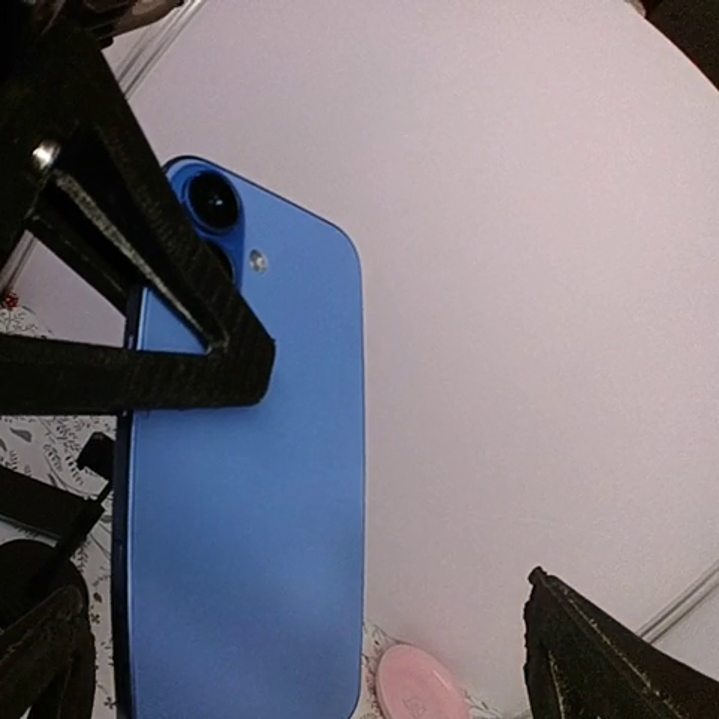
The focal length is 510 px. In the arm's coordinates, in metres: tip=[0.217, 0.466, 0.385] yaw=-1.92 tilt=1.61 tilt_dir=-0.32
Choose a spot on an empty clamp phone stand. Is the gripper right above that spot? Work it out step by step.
Empty clamp phone stand: pixel (30, 562)
Where the gripper would land: (251, 661)
Error right in the picture ≈ -0.057 m
Error up in the picture ≈ 0.248 m
Picture right, in the arm's axes = (cos(yaw), sin(yaw)) = (cos(-1.92), sin(-1.92)) = (-0.342, -0.940)
Picture up, in the arm's axes = (-sin(yaw), cos(yaw)) = (0.940, -0.342)
Move = error right × picture right + error up × picture up = -0.057 × (-0.342, -0.940) + 0.248 × (0.940, -0.342) = (0.253, -0.031) m
Goal = tip + move = (0.217, 0.466) + (0.253, -0.031) = (0.470, 0.435) m
Length of the move = √(0.253² + (-0.031)²) = 0.255 m
Lined up (within 0.02 m)? 0.255 ≥ 0.02, so no
